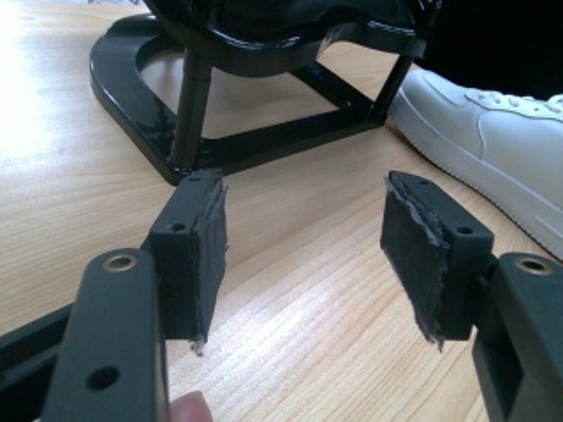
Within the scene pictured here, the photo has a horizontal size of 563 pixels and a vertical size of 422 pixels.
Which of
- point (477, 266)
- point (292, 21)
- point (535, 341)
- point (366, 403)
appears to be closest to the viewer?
point (535, 341)

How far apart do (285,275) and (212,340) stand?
6.2 centimetres

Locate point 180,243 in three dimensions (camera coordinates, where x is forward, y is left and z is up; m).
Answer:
(0.078, 0.021, -0.007)

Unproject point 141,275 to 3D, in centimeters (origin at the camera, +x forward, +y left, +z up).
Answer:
(7.0, 2.6, -1.2)

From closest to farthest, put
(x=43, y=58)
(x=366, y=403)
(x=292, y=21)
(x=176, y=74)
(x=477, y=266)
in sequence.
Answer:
1. (x=477, y=266)
2. (x=366, y=403)
3. (x=292, y=21)
4. (x=43, y=58)
5. (x=176, y=74)

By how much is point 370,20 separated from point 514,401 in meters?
0.284

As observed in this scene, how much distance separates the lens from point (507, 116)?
0.348m

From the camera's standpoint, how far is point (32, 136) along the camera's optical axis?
24.7 cm

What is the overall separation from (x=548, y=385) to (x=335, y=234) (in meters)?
0.216

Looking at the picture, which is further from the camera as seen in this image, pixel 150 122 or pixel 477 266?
pixel 150 122

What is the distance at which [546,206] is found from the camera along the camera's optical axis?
13.35 inches

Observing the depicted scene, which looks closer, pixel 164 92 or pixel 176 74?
pixel 164 92

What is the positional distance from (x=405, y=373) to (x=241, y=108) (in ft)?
0.848

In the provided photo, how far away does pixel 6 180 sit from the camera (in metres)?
0.216

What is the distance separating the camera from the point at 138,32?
36.6 cm

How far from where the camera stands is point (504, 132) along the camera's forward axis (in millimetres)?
348

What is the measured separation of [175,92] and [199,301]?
0.294m

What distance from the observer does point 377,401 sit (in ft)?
0.625

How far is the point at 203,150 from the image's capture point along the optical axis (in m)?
0.272

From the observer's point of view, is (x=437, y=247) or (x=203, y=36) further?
(x=203, y=36)

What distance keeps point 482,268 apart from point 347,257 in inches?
6.95

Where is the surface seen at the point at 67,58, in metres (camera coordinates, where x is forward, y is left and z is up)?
(0.325, 0.185, 0.132)

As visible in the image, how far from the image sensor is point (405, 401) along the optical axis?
7.68 inches
